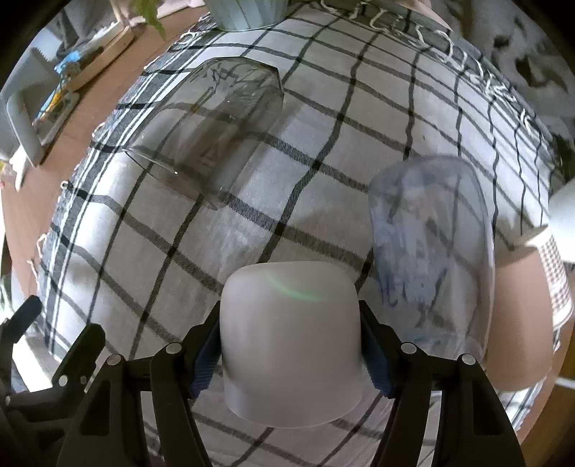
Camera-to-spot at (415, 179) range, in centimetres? 8.0
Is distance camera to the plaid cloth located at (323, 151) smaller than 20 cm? Yes
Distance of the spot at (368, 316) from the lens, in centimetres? 9.3
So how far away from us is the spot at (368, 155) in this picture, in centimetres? 14.6
